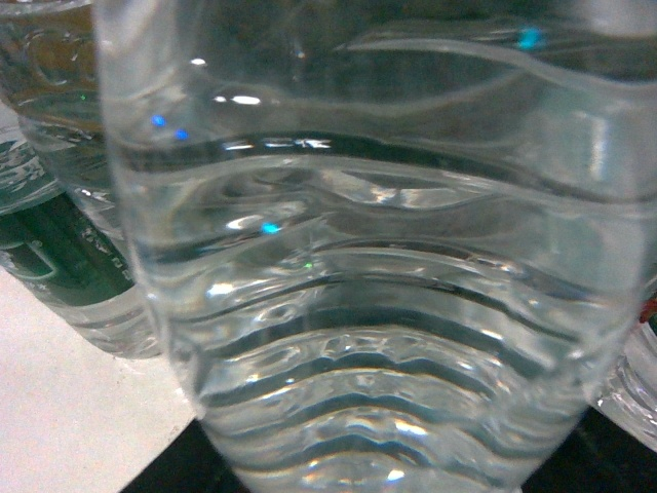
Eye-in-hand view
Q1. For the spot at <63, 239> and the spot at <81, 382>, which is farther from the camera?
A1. Of the spot at <63, 239> and the spot at <81, 382>, the more remote from the camera is the spot at <81, 382>.

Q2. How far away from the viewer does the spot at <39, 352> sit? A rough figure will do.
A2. In this image, the depth of the spot at <39, 352> is roughly 0.23 metres.

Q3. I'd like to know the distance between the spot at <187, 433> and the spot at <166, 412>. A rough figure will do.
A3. Straight-line distance, the spot at <187, 433> to the spot at <166, 412>: 0.15 metres.

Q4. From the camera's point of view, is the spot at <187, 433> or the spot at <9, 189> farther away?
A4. For the spot at <9, 189> versus the spot at <187, 433>, the deeper object is the spot at <9, 189>.

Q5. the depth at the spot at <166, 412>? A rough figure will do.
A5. The distance between the lens and the spot at <166, 412> is 0.20 metres.

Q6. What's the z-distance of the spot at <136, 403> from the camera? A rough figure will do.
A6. In camera coordinates, the spot at <136, 403> has a depth of 0.21 metres.

